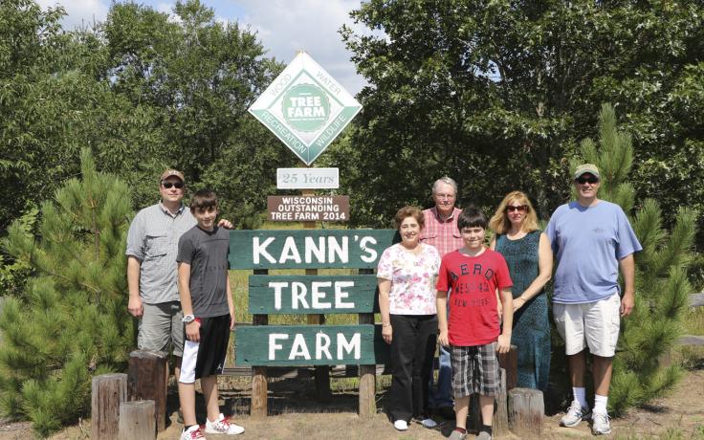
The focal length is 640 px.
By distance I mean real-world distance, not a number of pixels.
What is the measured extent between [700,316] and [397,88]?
8764 millimetres

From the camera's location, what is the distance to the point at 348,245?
5312mm

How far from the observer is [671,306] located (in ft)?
17.0

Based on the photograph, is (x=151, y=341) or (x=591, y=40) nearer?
(x=151, y=341)

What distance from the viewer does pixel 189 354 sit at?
4.57m

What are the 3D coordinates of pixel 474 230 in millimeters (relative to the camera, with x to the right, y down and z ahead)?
(849, 69, 4406)

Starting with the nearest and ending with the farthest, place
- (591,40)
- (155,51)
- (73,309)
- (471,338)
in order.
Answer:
(471,338) → (73,309) → (591,40) → (155,51)

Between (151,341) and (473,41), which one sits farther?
(473,41)

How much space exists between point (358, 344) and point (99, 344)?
211 centimetres

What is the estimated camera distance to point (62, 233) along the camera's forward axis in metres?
5.35

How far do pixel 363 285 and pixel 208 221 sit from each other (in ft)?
4.72

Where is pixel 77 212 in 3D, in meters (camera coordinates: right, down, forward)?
(-2.35, -0.06, 5.44)

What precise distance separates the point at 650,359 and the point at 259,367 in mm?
3228

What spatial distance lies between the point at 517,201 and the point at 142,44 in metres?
33.8

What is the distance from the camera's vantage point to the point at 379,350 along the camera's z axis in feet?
17.4

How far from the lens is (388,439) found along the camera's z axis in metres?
4.73

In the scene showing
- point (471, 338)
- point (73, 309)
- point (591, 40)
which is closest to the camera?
point (471, 338)

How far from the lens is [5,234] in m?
12.6

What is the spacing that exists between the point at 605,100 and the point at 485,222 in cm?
1129

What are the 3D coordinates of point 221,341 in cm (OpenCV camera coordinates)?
(-97, 90, 472)

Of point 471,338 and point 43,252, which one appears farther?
point 43,252

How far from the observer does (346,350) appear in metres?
5.29

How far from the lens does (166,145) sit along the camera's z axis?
31.4 metres
